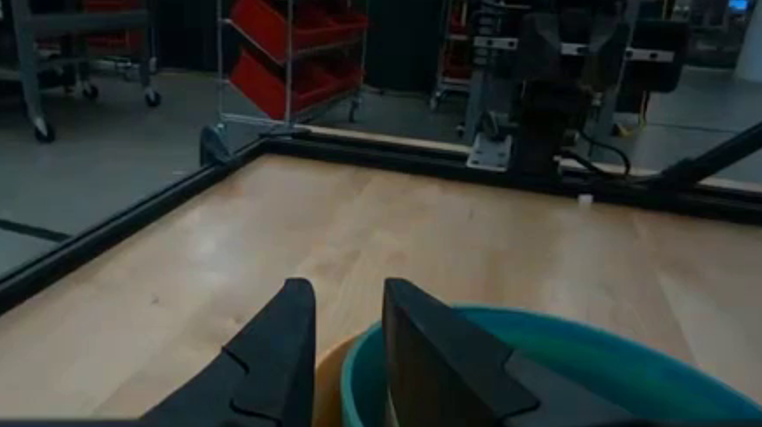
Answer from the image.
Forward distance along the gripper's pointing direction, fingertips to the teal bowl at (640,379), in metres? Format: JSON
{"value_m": 0.095}
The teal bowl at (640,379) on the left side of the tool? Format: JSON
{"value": false}
